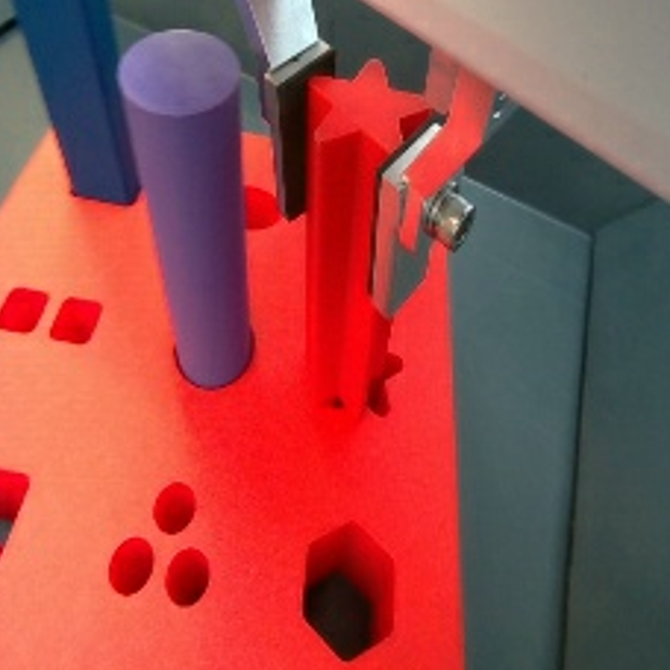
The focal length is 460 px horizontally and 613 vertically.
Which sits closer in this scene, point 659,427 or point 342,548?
point 342,548

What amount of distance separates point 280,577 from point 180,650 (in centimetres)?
3.7

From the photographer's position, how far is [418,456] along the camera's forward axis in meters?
0.191

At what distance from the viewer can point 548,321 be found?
0.986ft

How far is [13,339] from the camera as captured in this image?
0.635 feet

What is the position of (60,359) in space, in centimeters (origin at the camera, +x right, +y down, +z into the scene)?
(-11.7, 0.8, 19.2)

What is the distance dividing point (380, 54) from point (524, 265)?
0.159 meters

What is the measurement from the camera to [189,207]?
134 millimetres

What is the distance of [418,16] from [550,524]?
0.221 m

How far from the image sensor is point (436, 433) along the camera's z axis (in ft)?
0.647

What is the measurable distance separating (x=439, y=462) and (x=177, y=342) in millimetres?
113

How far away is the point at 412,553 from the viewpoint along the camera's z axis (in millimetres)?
173

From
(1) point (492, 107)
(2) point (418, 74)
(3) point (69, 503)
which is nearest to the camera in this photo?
(1) point (492, 107)

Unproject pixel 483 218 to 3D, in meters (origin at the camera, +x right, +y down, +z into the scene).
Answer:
(0.109, -0.064, 0.338)

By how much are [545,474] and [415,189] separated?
190 millimetres

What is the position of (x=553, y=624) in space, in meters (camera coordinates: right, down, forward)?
(0.102, 0.102, 0.216)

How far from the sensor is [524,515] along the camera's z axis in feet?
0.781

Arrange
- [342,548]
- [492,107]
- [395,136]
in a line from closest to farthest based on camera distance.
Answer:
1. [492,107]
2. [395,136]
3. [342,548]

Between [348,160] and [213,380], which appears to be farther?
[213,380]

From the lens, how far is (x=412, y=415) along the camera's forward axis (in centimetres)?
20.0

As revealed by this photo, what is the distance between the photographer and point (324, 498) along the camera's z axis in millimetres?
179

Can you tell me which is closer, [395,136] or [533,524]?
[395,136]
